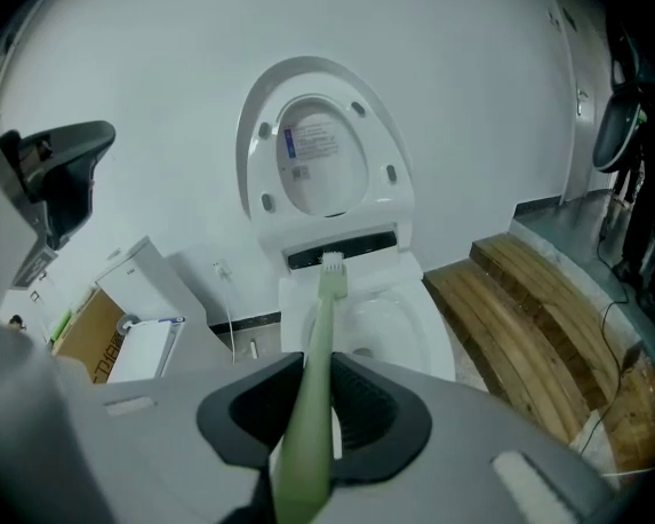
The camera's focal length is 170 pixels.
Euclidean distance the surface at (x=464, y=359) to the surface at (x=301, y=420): 83 cm.
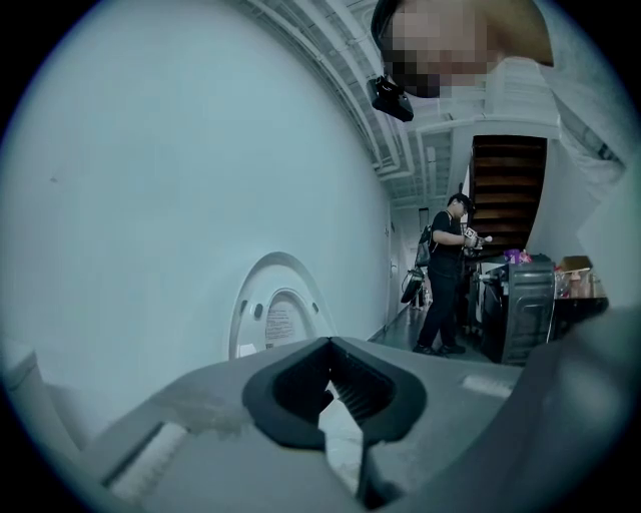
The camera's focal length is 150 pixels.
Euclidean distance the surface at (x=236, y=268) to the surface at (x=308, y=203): 47 cm.
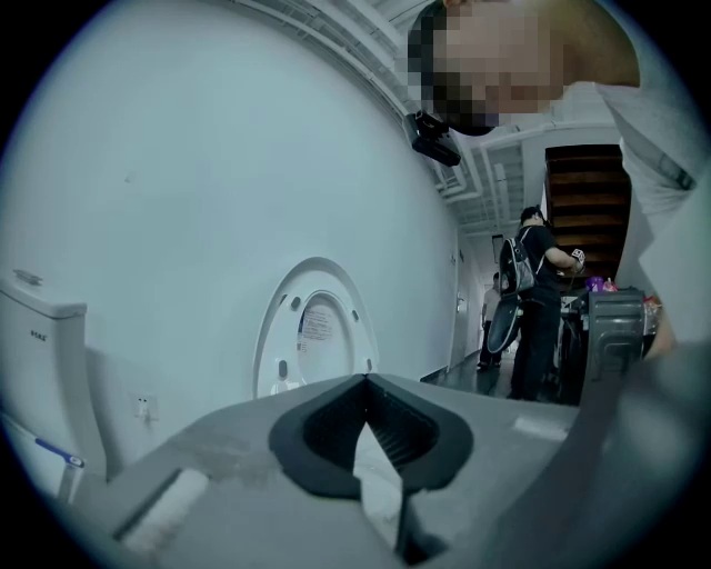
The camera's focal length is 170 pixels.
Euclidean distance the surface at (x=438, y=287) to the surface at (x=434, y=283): 10 cm.
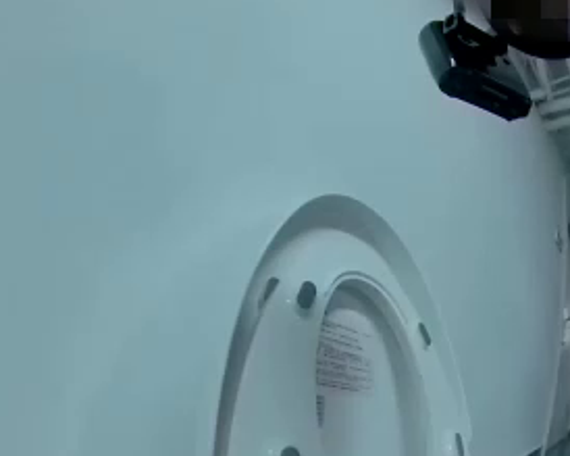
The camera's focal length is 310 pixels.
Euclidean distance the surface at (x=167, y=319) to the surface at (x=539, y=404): 194 cm.
